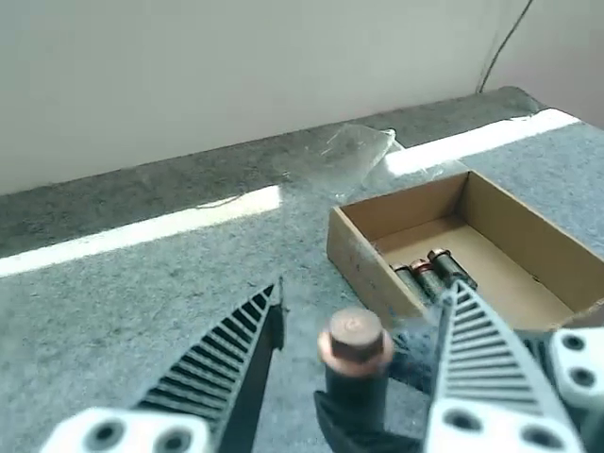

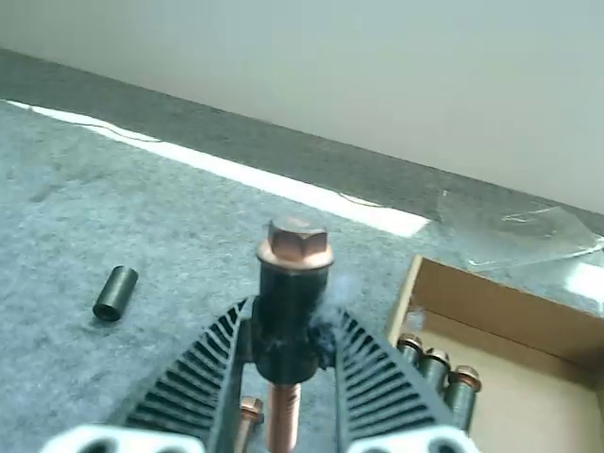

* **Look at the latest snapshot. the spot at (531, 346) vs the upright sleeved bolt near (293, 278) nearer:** the upright sleeved bolt near (293, 278)
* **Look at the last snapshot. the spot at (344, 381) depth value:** 94 millimeters
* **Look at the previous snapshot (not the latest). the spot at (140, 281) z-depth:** 333 millimeters
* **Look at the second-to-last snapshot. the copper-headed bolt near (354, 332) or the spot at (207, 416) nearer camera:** the spot at (207, 416)
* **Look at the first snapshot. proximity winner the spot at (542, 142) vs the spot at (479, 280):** the spot at (479, 280)
